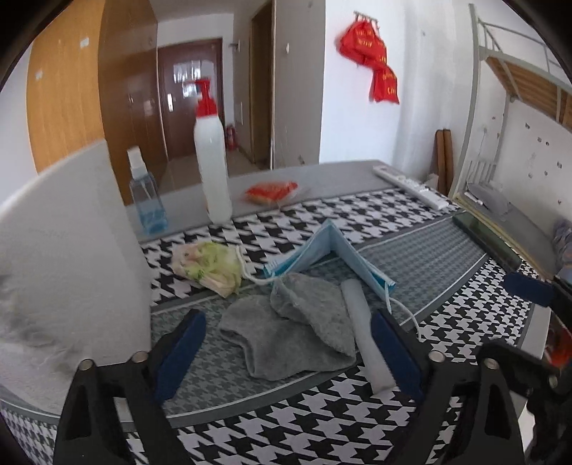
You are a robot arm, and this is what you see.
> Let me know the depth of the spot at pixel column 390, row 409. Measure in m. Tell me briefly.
Depth: 0.12 m.
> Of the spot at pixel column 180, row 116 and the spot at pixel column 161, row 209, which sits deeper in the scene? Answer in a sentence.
I think the spot at pixel column 180, row 116.
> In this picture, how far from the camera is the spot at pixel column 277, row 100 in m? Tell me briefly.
Somewhere near 1.58 m.
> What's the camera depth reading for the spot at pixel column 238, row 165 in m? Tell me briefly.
2.67 m.
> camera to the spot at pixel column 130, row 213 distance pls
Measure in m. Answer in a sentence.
I'd estimate 0.33 m.
